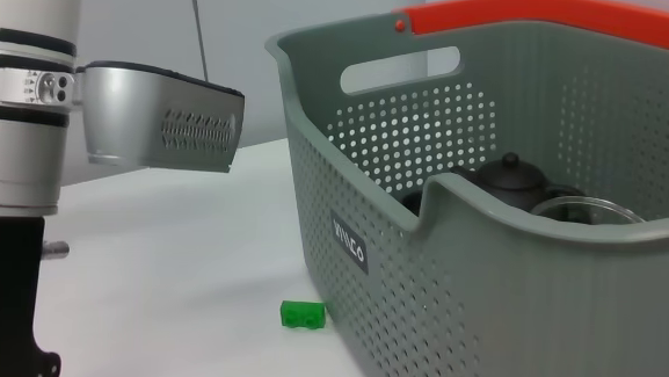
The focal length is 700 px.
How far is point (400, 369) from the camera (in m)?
0.382
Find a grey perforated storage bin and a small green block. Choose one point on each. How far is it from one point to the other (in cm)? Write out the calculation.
Grey perforated storage bin: pixel (472, 292), depth ≈ 28.7 cm
Small green block: pixel (296, 313), depth ≈ 49.7 cm
Offset across the image ≈ 10.1 cm
Depth offset = 49.7 - 28.7 = 21.0 cm
Straight-line distance = sqrt(offset across the image^2 + depth offset^2) = sqrt(10.1^2 + 21.0^2) = 23.3 cm
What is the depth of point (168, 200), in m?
0.715
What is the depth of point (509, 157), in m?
0.574
